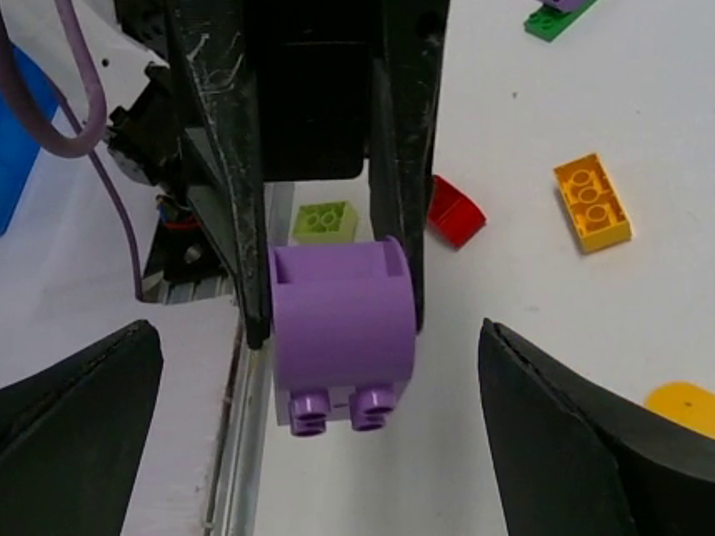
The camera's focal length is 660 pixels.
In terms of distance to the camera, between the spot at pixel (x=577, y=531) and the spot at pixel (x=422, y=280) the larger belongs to the spot at pixel (x=422, y=280).
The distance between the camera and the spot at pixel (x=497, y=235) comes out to 19 in.
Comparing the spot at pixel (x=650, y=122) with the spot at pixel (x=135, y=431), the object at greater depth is the spot at pixel (x=650, y=122).
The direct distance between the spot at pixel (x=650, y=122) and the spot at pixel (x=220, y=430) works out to 15 in.
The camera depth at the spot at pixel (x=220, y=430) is 20 in.
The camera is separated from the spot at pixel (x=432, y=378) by 18 in.
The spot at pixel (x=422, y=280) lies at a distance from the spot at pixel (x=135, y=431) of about 3 in.
